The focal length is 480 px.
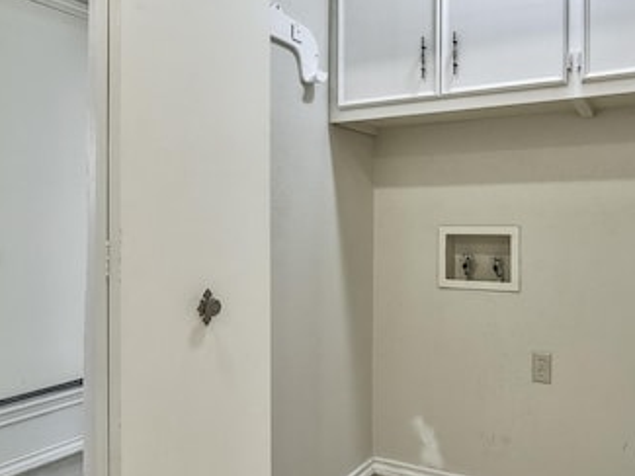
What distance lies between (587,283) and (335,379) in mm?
1100

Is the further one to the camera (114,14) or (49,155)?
(49,155)

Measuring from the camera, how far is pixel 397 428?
86.2 inches

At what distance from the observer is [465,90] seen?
5.46 ft

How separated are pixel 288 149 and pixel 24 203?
4.74 feet

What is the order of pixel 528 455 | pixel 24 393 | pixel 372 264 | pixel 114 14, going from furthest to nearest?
pixel 24 393
pixel 372 264
pixel 528 455
pixel 114 14

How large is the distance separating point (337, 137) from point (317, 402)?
1.08 m

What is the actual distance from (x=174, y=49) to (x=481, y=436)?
1.82 meters

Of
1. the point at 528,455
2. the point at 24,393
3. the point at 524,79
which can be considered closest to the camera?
the point at 524,79

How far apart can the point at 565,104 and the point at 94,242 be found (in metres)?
1.49

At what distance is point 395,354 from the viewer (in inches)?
86.1

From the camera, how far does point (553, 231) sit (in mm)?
1733

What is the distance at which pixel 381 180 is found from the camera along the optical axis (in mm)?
2208

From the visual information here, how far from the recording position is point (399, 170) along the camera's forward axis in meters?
2.15

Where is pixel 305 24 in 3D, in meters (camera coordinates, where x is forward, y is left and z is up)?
(1.88, 0.02, 0.83)

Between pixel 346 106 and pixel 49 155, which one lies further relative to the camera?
pixel 49 155

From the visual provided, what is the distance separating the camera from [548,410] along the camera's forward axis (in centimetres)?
177

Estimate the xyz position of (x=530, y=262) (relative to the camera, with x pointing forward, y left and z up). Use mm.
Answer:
(1795, -879, -102)

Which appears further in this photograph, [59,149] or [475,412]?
[59,149]

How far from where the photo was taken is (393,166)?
7.11ft

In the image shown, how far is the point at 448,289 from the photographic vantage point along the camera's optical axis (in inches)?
79.6

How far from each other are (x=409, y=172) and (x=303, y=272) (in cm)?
67

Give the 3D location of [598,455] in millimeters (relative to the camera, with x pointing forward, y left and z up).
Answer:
(1655, -1093, -850)
